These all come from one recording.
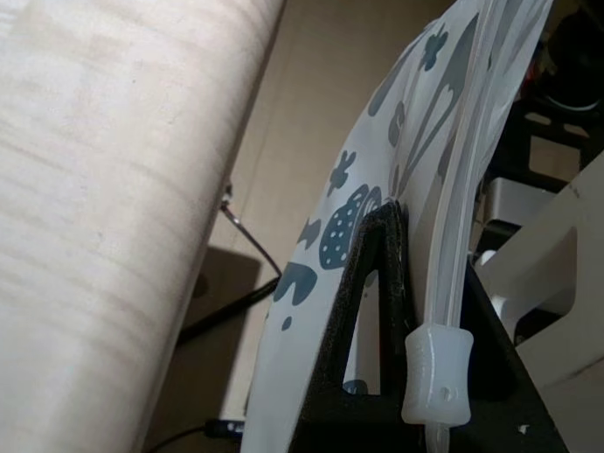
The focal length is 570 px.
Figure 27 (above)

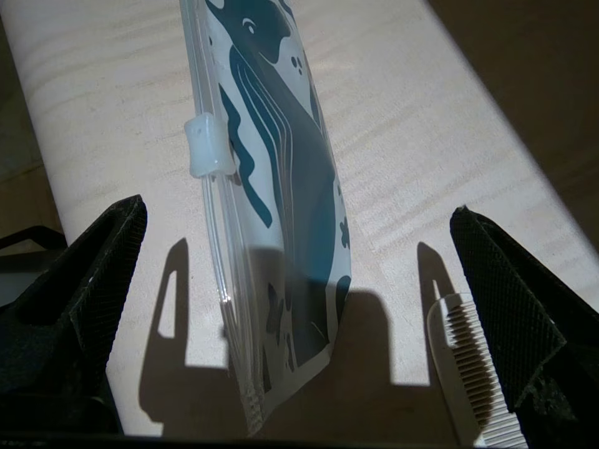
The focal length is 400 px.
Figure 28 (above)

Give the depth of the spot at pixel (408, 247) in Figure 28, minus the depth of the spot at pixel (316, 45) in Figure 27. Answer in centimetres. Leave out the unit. -124
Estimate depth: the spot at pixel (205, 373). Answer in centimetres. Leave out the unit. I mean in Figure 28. 16
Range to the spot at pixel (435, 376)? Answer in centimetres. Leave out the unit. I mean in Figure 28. 16
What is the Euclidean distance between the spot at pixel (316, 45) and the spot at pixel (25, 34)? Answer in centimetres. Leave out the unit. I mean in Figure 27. 114
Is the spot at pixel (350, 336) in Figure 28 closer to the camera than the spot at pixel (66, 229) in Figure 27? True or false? true
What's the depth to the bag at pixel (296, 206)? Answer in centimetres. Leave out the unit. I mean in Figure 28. 12
